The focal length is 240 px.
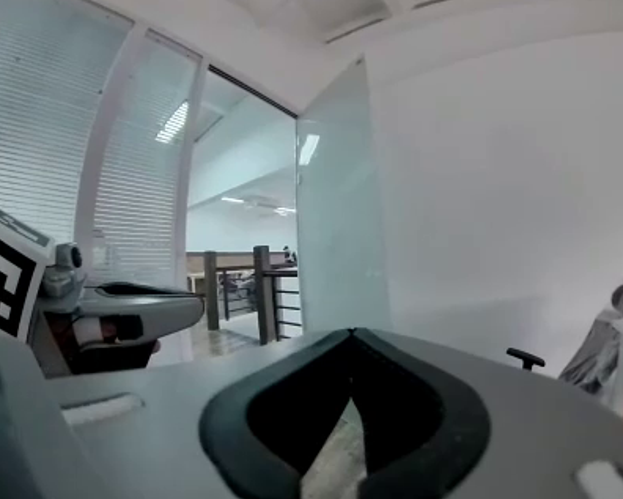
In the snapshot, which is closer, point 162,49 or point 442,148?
point 162,49

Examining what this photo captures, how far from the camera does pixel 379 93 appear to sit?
5.061 feet

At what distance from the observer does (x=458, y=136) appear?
1196mm

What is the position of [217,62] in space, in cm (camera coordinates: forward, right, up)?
(115.7, -61.8, 109.1)

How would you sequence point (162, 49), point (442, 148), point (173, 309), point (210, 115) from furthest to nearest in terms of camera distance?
point (210, 115) > point (442, 148) > point (162, 49) > point (173, 309)

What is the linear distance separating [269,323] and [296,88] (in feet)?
7.666

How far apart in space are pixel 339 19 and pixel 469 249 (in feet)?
8.718

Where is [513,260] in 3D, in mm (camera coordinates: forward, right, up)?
(1058, 1138, -101)

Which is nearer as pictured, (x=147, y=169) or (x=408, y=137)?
(x=147, y=169)

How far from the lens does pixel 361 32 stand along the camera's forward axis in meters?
1.761

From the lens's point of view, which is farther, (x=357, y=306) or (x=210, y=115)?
(x=210, y=115)

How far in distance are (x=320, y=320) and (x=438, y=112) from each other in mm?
1612

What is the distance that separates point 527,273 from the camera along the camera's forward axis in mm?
1008

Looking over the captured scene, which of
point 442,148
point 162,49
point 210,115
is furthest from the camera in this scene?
point 210,115

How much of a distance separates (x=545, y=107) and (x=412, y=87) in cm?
92.7

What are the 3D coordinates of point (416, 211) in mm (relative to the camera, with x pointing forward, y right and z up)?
(1418, 675, 237)

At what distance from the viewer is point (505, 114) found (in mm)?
987

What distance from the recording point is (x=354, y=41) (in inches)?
71.78

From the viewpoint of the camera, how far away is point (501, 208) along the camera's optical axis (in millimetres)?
1081

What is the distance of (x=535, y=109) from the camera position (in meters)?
0.861

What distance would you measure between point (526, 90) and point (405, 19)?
139.8cm

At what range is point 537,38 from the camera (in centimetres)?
81.9

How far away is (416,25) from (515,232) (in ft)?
6.590
